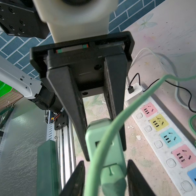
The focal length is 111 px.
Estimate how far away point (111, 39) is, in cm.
10.9
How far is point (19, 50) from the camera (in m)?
0.591
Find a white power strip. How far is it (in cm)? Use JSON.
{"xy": [170, 140], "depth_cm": 26.2}
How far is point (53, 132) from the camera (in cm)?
49.1
